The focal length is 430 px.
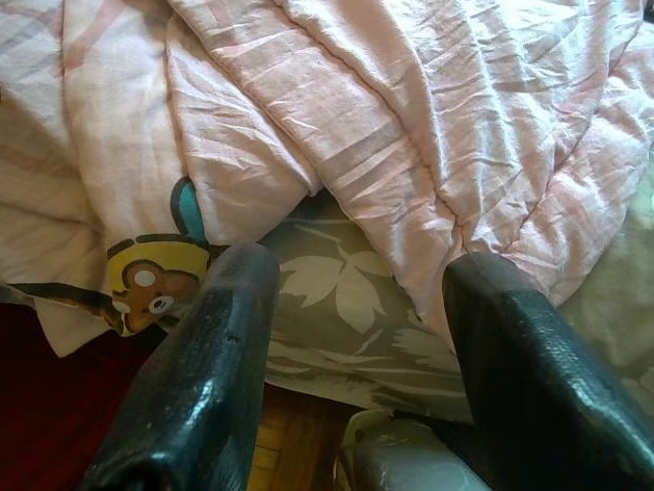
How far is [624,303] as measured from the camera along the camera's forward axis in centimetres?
25.3

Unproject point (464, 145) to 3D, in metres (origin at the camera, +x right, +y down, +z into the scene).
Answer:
(0.080, -0.059, 0.245)

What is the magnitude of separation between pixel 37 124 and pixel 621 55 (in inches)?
14.64

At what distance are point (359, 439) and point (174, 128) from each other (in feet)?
0.794

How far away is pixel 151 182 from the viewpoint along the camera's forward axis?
0.699 feet

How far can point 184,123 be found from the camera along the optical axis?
217 mm

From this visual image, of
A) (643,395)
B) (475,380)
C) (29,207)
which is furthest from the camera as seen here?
(643,395)

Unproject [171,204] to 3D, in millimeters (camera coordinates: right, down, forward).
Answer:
(-80, -21, 214)

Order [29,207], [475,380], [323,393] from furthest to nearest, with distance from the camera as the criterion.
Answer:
[323,393], [29,207], [475,380]

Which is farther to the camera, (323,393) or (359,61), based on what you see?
(323,393)

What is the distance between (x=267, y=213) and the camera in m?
0.229

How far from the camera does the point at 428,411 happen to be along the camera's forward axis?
1.291ft

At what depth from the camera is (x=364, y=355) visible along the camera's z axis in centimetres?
31.0

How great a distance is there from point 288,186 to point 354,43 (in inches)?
3.72

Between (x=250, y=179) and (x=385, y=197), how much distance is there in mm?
76

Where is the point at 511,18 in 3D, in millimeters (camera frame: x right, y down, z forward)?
(123, -153, 278)

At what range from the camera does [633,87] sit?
28.1 centimetres

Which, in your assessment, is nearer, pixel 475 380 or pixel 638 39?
pixel 475 380

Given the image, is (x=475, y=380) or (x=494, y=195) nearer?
(x=475, y=380)

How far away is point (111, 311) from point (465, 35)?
0.898 ft

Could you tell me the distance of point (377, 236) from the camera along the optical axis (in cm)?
24.1

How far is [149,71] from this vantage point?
0.225m

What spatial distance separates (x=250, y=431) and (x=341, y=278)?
202 millimetres
